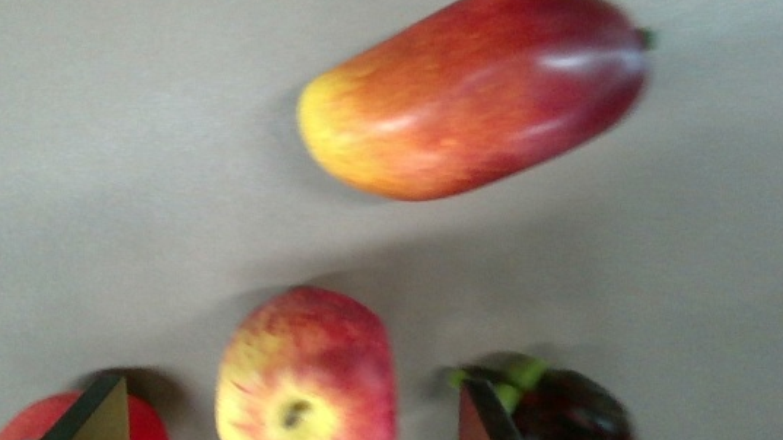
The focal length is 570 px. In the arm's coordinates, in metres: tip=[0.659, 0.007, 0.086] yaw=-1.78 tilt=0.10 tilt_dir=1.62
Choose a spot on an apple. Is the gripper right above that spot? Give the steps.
Apple: pixel (305, 379)
Where the gripper would land: (306, 368)
Offset right in the image ≈ 0.000 m
Offset up in the image ≈ -0.004 m
Image right, in the arm's axes = (cos(yaw), sin(yaw)) = (cos(-1.78), sin(-1.78)) = (-0.208, -0.978)
Image up, in the arm's axes = (-sin(yaw), cos(yaw)) = (0.978, -0.208)
Move = offset right · image right + offset up · image up = 0.000 · (-0.208, -0.978) + (-0.004) · (0.978, -0.208) = (-0.004, 0.001) m
Target = tip + move = (0.659, 0.007) + (-0.004, 0.001) = (0.655, 0.008) m
Distance to move = √((-0.004)² + 0.001²) = 0.004 m
Lined up (within 0.02 m)? 0.004 < 0.02, so yes
